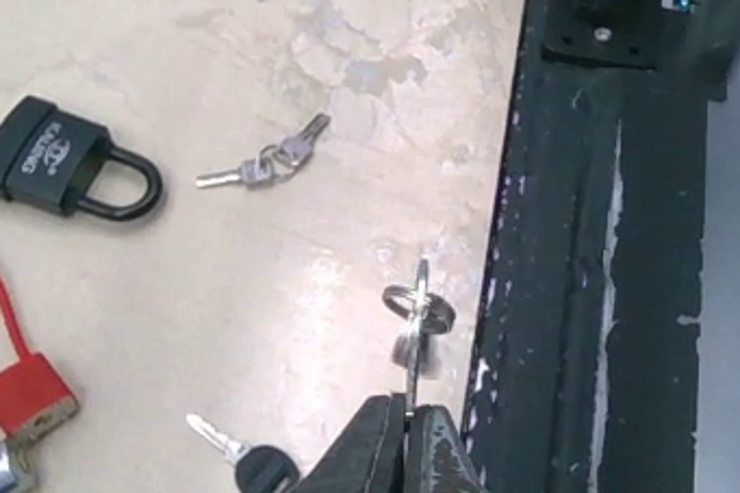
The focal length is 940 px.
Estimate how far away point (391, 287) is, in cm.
48.7
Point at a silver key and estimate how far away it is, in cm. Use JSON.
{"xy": [298, 148], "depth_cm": 51.8}
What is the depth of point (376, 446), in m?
0.119
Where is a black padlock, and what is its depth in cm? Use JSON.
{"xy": [48, 148], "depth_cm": 48.0}
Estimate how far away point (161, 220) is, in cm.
49.5
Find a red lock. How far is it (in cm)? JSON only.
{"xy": [31, 400], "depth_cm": 42.6}
